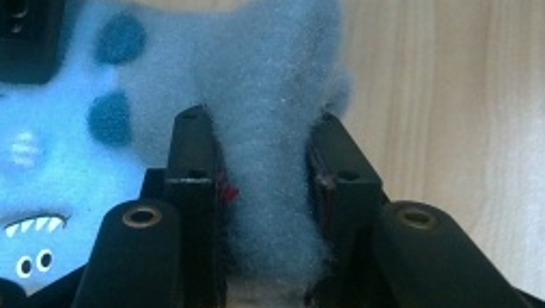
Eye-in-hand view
pixel (x=459, y=173) or pixel (x=311, y=44) nearer to camera
1: pixel (x=459, y=173) 2: pixel (x=311, y=44)
2
Along the viewing direction, how far away is pixel (x=457, y=110)?
1: 20.9 cm 2: 13.3 cm
1
So is pixel (x=119, y=132) further from the camera than 4 cm, would you say?
1: Yes 2: No
1
